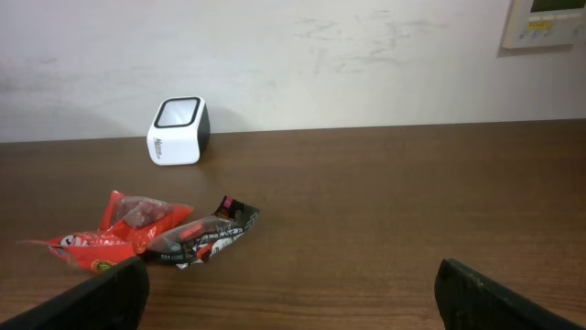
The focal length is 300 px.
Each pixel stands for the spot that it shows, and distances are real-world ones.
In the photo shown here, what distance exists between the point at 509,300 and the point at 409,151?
472 mm

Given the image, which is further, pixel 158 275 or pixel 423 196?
pixel 423 196

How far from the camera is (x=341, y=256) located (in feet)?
1.05

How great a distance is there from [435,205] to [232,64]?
1.420ft

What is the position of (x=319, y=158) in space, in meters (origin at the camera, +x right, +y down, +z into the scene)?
(0.050, -0.010, 0.514)

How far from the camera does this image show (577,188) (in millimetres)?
386

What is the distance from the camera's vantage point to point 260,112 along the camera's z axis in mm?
619

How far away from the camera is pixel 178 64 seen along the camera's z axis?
0.58 meters

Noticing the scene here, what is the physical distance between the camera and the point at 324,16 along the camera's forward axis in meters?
0.52

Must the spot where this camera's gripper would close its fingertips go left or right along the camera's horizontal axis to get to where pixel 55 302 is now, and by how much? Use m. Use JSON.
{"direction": "left", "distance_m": 0.051}

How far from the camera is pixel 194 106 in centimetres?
55.0

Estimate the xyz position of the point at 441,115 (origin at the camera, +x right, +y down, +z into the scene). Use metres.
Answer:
(0.303, -0.096, 0.593)

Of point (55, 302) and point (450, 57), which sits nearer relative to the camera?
point (55, 302)

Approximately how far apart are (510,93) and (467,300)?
632 millimetres

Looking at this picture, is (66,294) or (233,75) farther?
(233,75)

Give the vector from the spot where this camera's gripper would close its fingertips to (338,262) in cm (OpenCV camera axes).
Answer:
(5.1, 6.9, 21.7)

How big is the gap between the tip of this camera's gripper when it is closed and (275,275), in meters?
0.22

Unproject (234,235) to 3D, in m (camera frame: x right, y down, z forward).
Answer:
(-0.063, 0.080, 0.335)

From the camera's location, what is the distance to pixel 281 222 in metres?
0.38

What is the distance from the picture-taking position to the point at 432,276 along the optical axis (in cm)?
28.7

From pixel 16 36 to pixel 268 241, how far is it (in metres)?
0.66

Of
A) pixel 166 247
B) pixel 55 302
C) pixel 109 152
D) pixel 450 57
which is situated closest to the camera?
pixel 55 302

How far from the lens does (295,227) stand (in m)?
0.36

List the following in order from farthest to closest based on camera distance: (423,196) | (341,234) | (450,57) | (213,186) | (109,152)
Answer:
1. (109,152)
2. (450,57)
3. (213,186)
4. (423,196)
5. (341,234)

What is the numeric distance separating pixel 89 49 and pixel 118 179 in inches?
11.08

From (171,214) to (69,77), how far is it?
0.46 m

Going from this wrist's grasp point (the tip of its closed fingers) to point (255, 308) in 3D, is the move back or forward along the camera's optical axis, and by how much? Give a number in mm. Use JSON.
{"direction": "forward", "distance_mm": 178}
